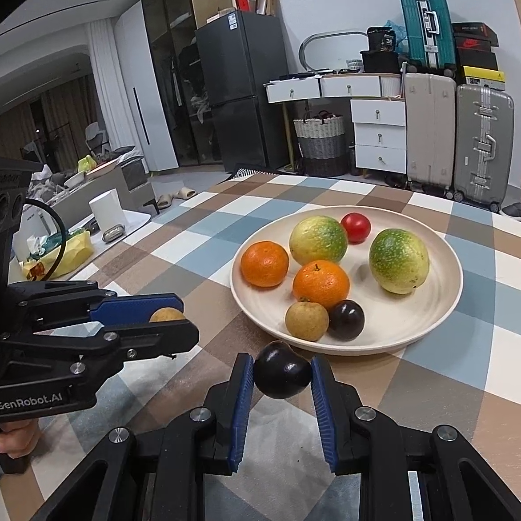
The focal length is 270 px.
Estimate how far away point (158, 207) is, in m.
1.81
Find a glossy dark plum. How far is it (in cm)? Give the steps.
Location: (282, 376)
Opposite edges: (257, 354), (302, 390)
Span in the image = sqrt((302 - 257)^2 + (390 - 354)^2) = 58 px
Real span ≈ 2.6 cm
Depth = focal length * real span / span in the image = 270 * 2.6 / 58 = 12.1 cm
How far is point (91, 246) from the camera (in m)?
0.61
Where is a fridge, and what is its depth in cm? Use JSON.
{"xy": [242, 91], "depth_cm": 168.0}
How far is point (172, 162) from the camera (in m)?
2.82
